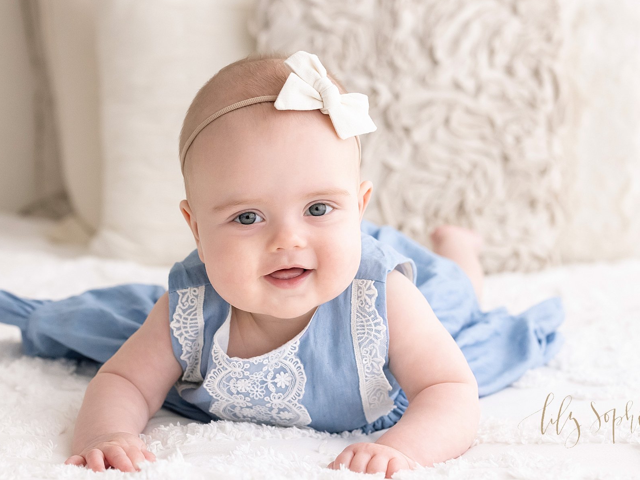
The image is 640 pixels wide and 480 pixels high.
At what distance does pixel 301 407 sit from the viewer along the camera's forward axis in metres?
0.84

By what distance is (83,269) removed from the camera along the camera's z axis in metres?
1.44

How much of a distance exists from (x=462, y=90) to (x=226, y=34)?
47cm

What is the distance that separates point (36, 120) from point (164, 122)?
2.54 ft

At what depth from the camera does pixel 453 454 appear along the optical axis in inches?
28.9

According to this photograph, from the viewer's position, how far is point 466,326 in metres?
1.07

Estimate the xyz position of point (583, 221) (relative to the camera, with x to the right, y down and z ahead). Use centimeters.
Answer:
(51, -4, 151)

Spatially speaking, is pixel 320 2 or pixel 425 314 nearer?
pixel 425 314

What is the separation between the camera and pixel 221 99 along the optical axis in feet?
2.53

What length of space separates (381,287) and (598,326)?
1.52 ft

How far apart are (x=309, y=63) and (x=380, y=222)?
2.28ft

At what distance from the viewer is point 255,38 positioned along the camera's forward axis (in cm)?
150

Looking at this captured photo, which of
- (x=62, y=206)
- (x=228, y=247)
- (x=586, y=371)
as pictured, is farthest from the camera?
(x=62, y=206)

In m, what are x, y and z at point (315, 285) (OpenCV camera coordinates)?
(0.00, 0.04, 0.76)

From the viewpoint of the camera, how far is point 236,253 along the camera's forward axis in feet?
2.44

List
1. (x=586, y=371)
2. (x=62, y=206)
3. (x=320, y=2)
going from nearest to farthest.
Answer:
(x=586, y=371) → (x=320, y=2) → (x=62, y=206)

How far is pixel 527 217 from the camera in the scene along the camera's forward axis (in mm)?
1464

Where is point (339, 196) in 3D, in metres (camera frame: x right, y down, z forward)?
(0.02, -0.04, 0.76)

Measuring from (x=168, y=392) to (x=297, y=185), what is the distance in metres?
0.33

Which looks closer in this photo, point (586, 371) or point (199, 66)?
point (586, 371)

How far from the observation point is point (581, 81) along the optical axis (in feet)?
4.93

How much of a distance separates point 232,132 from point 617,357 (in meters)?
0.59

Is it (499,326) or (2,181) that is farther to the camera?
(2,181)
